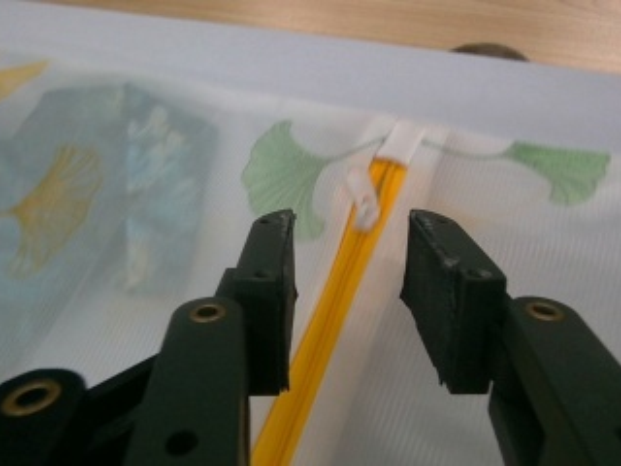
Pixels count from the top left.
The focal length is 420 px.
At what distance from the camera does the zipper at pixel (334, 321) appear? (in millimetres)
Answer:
130
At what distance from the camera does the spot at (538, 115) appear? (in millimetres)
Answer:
151
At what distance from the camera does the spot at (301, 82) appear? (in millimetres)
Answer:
190
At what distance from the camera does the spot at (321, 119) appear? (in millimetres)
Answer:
174
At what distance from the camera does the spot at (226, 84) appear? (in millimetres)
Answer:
198
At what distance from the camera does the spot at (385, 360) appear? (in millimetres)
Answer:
122
